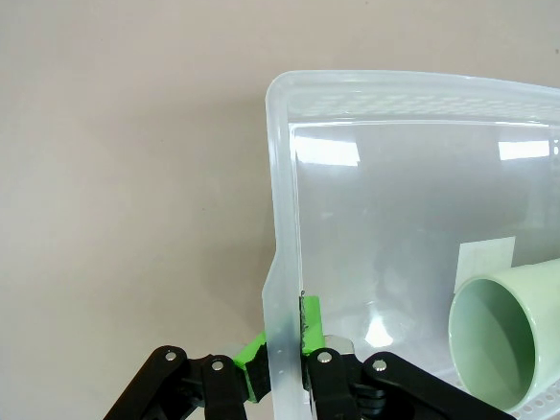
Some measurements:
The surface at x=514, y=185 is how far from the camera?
19.2 cm.

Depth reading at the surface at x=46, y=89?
21.5 cm.

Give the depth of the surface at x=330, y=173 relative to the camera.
20.1 cm.

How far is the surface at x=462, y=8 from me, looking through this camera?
18.4 cm.

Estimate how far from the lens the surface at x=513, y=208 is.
19.4 cm.

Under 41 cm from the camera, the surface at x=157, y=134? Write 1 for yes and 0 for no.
1

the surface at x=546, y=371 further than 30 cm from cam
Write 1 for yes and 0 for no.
0

